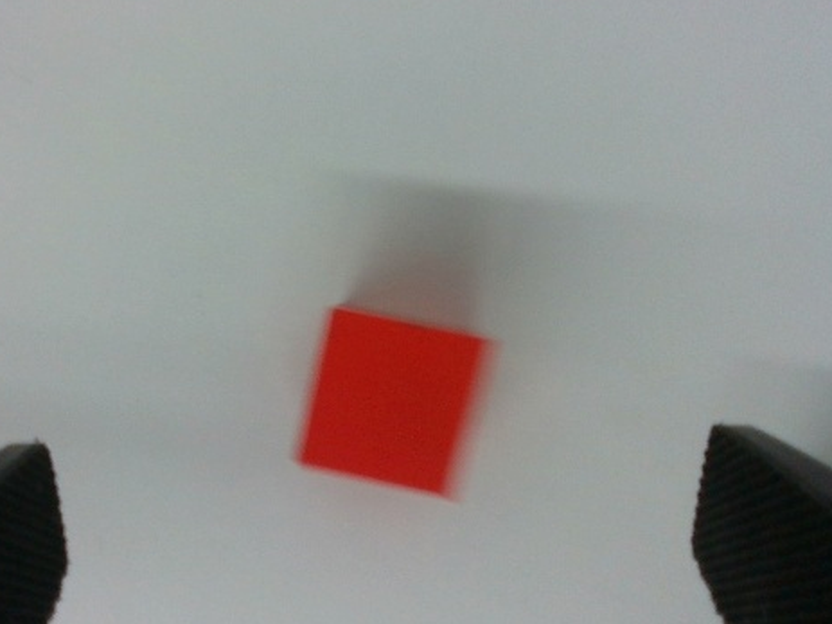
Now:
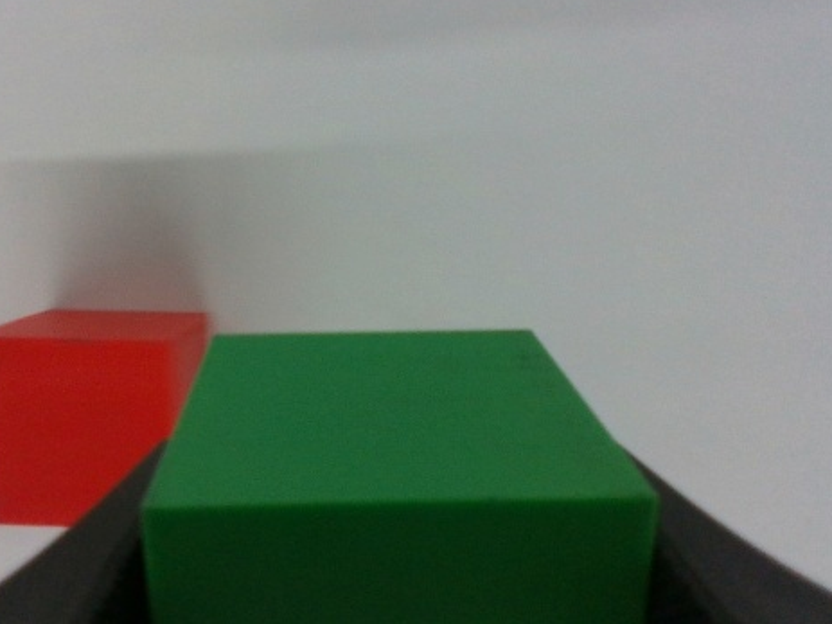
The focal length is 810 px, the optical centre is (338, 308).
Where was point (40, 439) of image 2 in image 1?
[360, 407]
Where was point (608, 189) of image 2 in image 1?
[816, 289]
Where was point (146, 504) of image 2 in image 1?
on the gripper
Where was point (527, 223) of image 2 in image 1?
[741, 306]
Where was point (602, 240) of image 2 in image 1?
[806, 331]
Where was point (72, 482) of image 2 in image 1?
[379, 447]
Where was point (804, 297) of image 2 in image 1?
out of view
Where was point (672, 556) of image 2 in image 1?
on the gripper
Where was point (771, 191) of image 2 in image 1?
out of view
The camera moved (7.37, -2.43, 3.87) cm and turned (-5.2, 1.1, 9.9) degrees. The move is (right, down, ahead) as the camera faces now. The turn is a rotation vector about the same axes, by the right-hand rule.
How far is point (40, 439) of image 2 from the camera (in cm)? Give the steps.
Same point in image 1: (360, 407)
Lens distortion: small
Corrected for the turn = (360, 407) rotated by (5.2, -1.1, -9.9) degrees = (355, 329)
Shift in x = 355 - 40 = 315 px
Pixels from centre = 355 - 338 = 17 px
Depth = (focal length * move right - pixels from centre * move ahead) / shift = (810 * 7.37 - 17 * 3.87) / 315 = (5969.7 - 65.79) / 315 = 5903.91 / 315 = 18.7 cm
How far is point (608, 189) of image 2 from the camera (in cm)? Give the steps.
Same point in image 1: (816, 289)
Lens distortion: small
Corrected for the turn = (816, 289) rotated by (5.2, -1.1, -9.9) degrees = (784, 135)
Shift in x = 784 - 608 = 176 px
Pixels from centre = 784 - 338 = 446 px
Depth = (focal length * move right - pixels from centre * move ahead) / shift = (810 * 7.37 - 446 * 3.87) / 176 = (5969.7 - 1726.02) / 176 = 4243.68 / 176 = 24.1 cm
